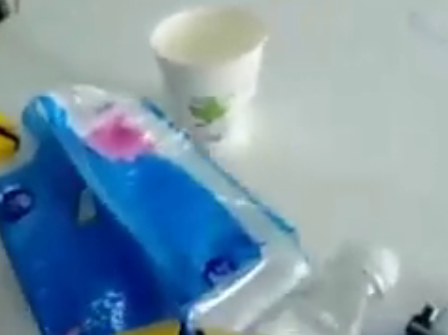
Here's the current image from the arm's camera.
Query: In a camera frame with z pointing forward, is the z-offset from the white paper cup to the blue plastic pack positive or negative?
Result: Negative.
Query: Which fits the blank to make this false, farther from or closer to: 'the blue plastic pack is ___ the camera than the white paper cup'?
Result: Farther from.
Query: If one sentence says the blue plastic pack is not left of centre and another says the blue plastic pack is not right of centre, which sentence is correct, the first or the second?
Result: The second.
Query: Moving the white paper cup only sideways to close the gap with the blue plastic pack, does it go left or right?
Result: Left.
